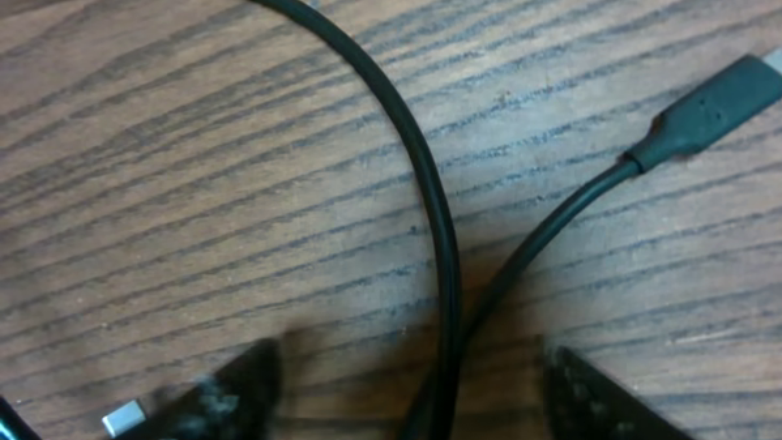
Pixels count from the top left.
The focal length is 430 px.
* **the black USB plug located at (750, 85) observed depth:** 9.3 cm
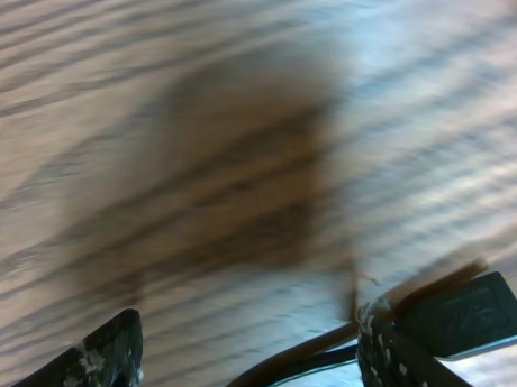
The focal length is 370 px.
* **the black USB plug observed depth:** 9.5 cm
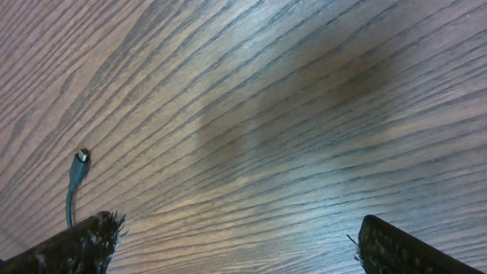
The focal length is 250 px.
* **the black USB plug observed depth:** 20.2 cm
